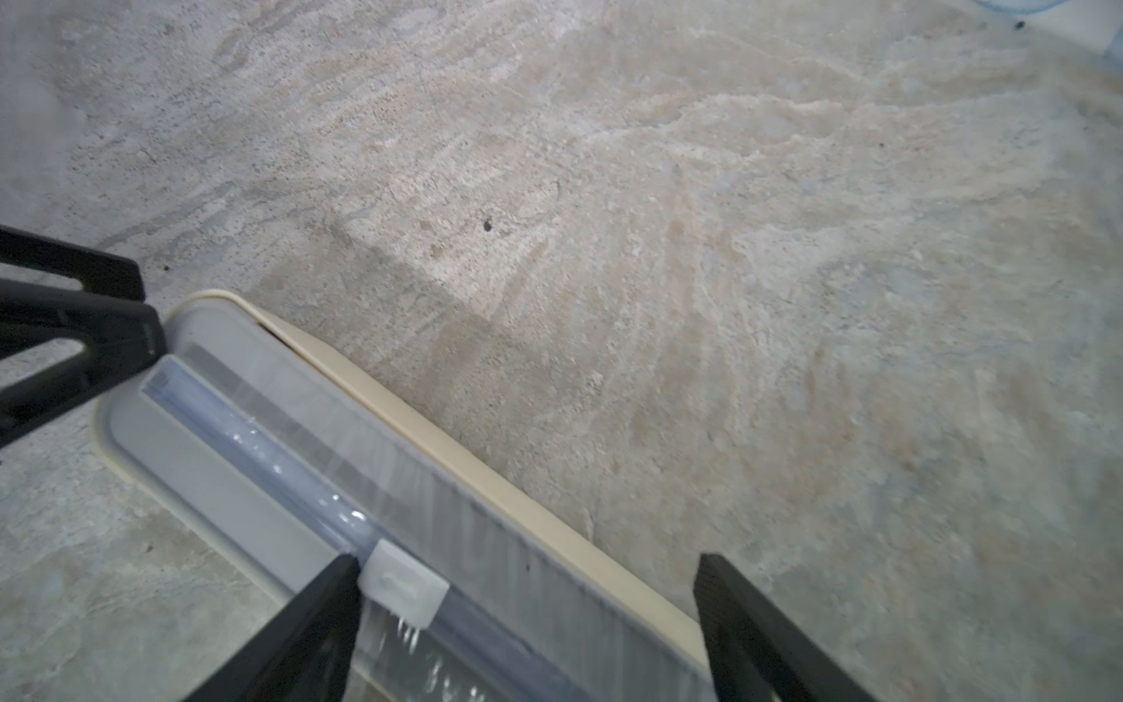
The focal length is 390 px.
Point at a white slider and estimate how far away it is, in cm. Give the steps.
Pixel: (403, 585)
Opposite edges: (367, 561), (438, 609)
Span in the image = √((438 - 367)² + (609 - 561)²) = 86 px
Real span ≈ 2.1 cm
Distance = focal length × real span / span in the image = 390 × 2.1 / 86 = 9.5 cm
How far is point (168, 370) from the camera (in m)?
0.107
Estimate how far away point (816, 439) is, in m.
0.174
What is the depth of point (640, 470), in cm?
16.8
